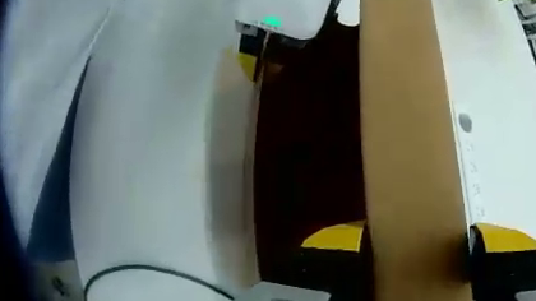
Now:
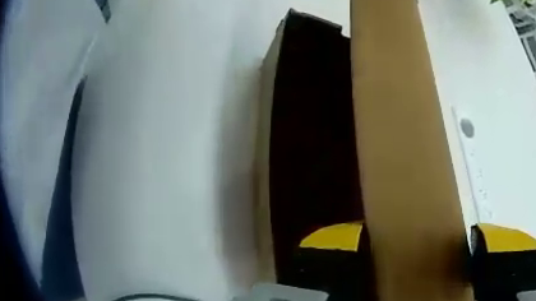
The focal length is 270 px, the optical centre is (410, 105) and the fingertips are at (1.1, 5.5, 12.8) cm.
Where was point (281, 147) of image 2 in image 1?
[272, 134]
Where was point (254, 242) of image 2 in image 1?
[242, 226]
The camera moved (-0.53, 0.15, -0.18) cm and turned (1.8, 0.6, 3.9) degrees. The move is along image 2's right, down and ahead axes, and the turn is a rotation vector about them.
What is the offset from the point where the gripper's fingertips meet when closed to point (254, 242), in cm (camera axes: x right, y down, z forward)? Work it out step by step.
In image 1: (242, 226)
Lens distortion: too large to triangulate
Depth by eye ~ 20.0 cm
Right of the camera ~ -14.9 cm
Down from the camera ~ 13.2 cm
Offset = (right, down, depth) - fingertips = (-14.9, 13.2, 20.0) - (1.1, 5.5, 12.8) = (-16.0, 7.7, 7.2) cm
Would the fingertips close on that exact spot? no
